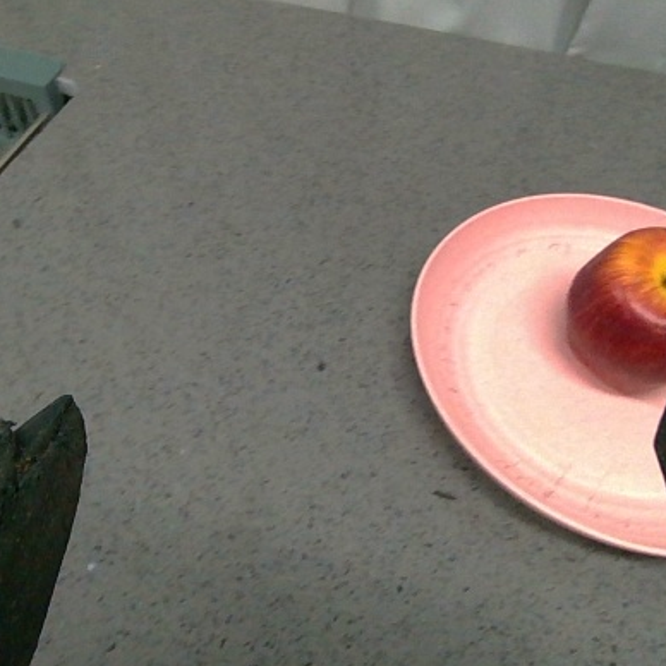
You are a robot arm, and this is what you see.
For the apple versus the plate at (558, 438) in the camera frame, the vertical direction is up.
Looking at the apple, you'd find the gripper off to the left in this shot.
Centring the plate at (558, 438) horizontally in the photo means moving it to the left.
